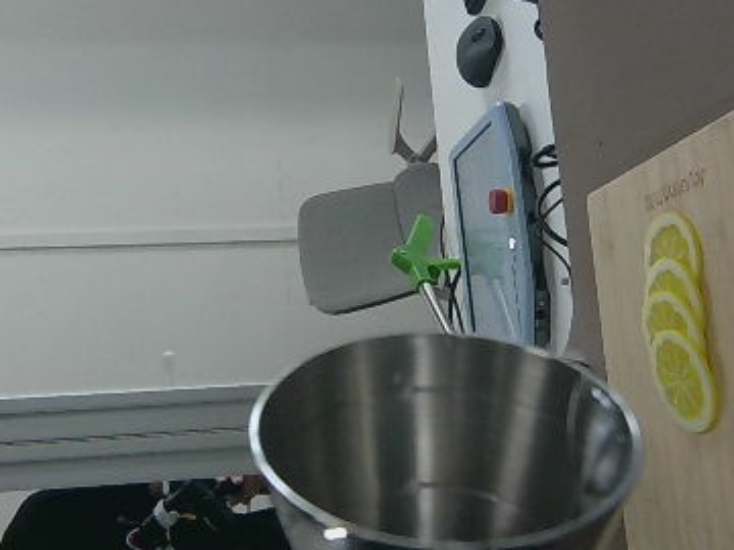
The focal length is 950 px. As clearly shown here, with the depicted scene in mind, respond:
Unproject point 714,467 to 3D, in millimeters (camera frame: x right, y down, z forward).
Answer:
(190, 105, 526)

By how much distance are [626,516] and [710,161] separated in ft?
0.82

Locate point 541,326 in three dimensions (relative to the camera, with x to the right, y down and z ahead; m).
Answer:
(0.193, 0.057, 1.056)

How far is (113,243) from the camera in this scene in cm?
257.7

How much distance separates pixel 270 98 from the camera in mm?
2726

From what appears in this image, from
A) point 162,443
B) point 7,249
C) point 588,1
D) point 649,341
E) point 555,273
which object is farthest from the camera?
point 7,249

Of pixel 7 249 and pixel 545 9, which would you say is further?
pixel 7 249

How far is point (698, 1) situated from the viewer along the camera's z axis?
0.55 metres

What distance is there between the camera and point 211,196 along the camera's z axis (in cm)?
265.0

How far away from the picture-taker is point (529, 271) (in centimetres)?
104.6

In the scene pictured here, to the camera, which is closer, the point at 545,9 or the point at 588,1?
the point at 588,1

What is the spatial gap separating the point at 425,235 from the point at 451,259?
5.1cm

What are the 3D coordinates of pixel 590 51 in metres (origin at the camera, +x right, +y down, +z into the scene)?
(0.164, -0.164, 0.691)

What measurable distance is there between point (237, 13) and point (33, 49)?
58.4cm

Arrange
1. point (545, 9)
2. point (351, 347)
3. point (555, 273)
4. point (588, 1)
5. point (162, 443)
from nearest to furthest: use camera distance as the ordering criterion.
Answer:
point (351, 347) < point (162, 443) < point (588, 1) < point (545, 9) < point (555, 273)

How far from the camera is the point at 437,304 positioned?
1233 mm

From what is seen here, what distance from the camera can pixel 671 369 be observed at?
549 mm

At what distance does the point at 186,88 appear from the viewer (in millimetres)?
2687

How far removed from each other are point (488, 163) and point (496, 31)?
0.543 feet

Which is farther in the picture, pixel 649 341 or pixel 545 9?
pixel 545 9

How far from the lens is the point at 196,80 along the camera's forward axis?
269.6cm

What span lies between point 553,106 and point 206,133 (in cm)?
202.6

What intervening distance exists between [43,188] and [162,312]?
0.47 m
